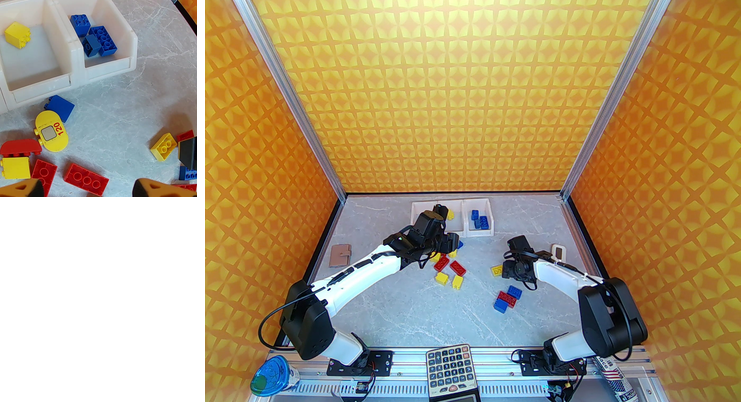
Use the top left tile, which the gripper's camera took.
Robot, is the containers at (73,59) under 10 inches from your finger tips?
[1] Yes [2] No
1
